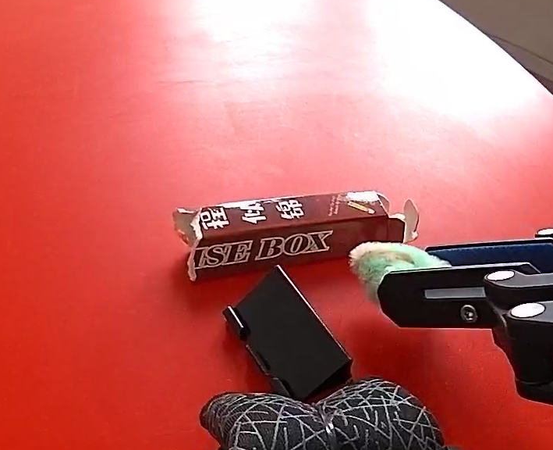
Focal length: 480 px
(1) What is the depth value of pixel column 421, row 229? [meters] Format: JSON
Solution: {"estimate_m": 0.204}
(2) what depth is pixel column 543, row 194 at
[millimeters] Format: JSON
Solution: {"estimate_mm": 243}
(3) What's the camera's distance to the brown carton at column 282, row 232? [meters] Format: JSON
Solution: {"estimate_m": 0.173}
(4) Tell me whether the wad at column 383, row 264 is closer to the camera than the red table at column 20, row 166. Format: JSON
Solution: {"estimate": true}
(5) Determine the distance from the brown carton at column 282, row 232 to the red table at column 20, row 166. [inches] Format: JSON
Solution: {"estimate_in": 5.3}
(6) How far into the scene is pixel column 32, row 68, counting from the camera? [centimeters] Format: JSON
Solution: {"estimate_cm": 28.2}
